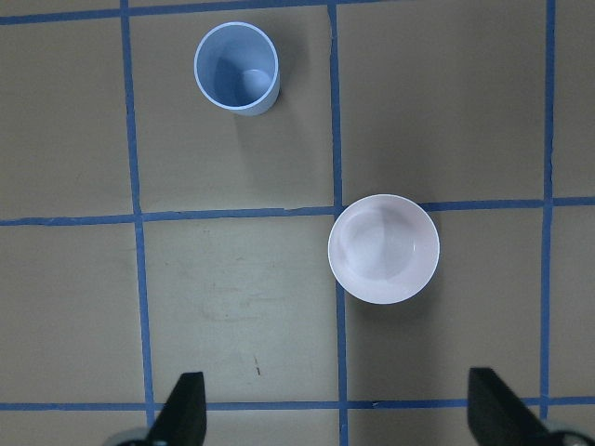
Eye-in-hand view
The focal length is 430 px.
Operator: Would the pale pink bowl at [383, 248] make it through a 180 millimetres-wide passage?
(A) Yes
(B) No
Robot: A
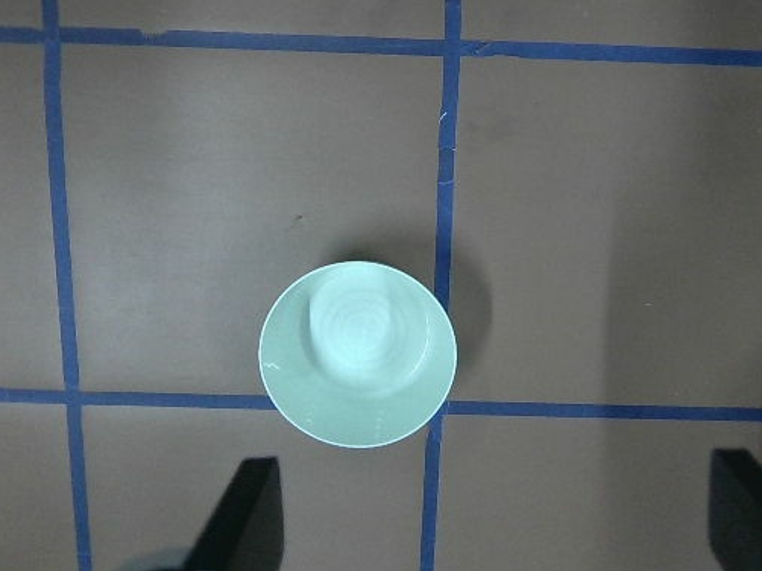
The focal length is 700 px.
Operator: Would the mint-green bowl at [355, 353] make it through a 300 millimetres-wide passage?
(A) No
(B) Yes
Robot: B
